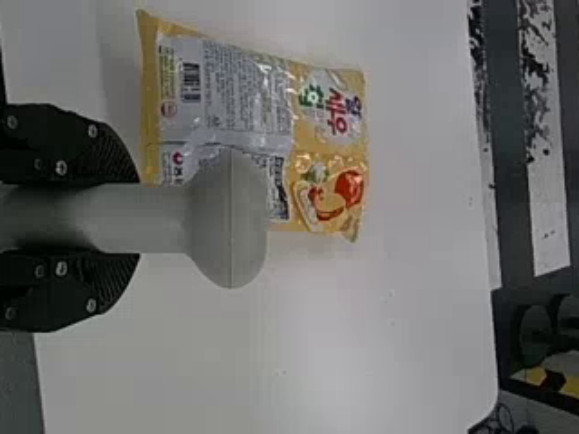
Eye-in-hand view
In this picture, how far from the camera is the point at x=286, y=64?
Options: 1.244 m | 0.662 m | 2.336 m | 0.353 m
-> 0.353 m
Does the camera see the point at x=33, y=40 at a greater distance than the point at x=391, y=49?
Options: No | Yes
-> No
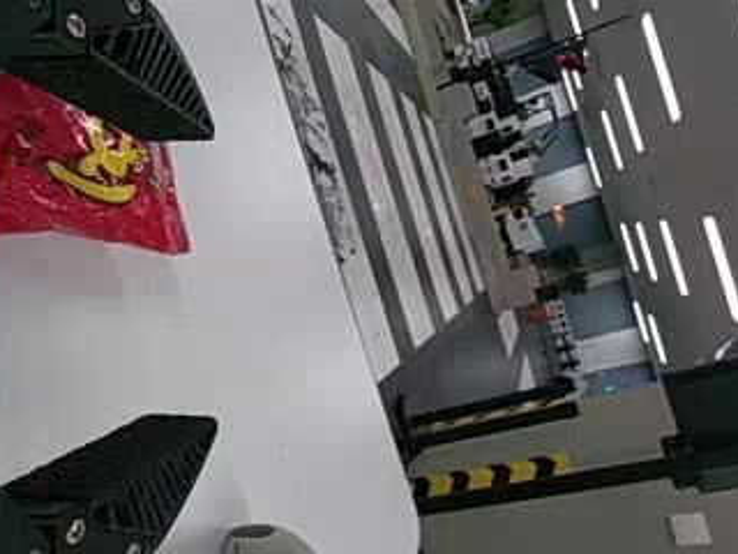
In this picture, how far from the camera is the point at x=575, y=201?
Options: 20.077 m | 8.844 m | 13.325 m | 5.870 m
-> 13.325 m
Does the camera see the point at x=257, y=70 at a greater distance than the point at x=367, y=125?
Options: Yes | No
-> No
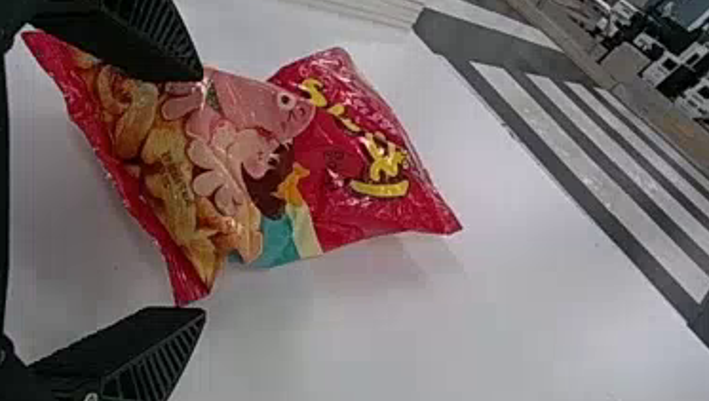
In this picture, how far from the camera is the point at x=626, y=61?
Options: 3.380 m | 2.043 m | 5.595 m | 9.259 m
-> 5.595 m
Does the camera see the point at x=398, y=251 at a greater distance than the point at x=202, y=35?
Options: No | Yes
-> No
